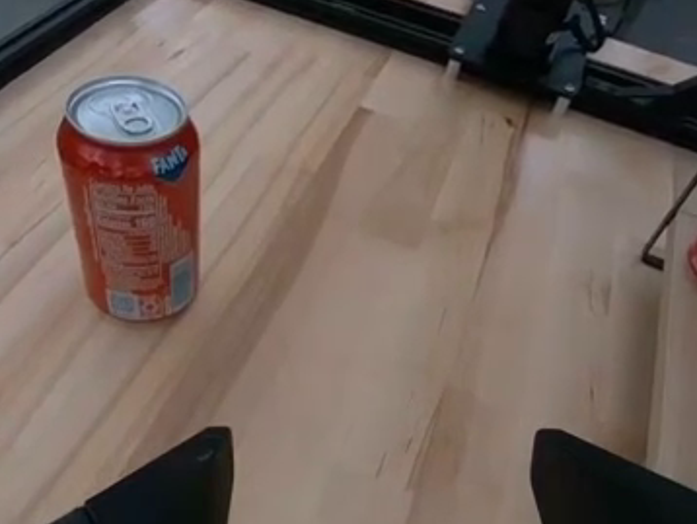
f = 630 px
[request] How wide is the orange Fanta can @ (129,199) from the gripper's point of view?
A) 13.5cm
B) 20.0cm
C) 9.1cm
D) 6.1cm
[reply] D) 6.1cm
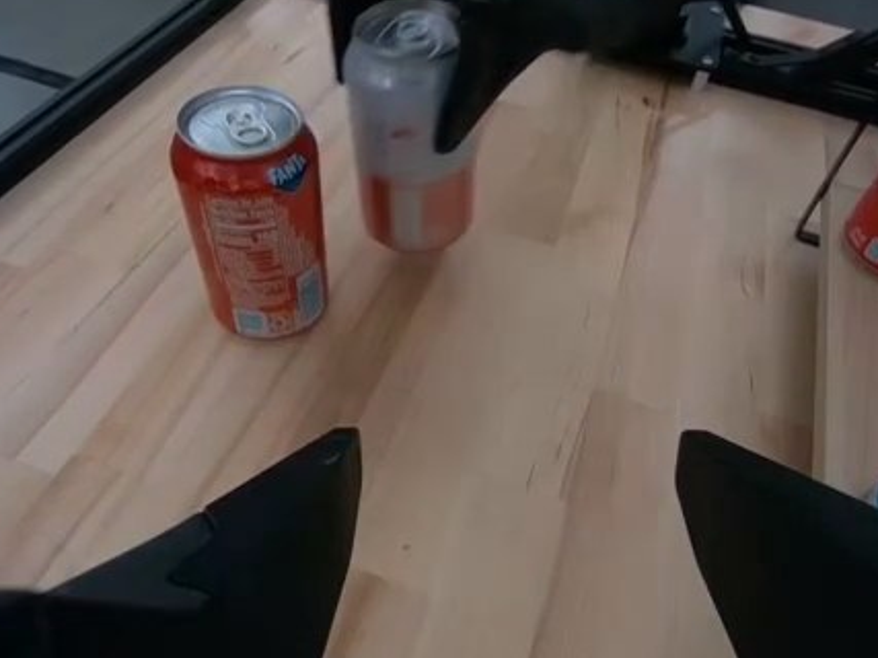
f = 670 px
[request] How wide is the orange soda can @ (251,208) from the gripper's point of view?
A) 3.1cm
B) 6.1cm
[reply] B) 6.1cm
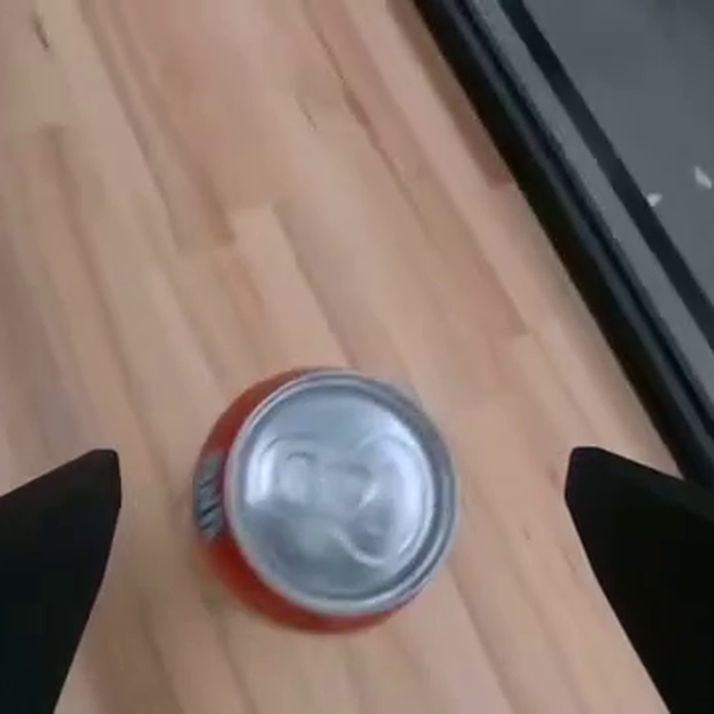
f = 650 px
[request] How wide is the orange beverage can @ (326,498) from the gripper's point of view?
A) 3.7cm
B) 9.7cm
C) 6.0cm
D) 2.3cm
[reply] C) 6.0cm
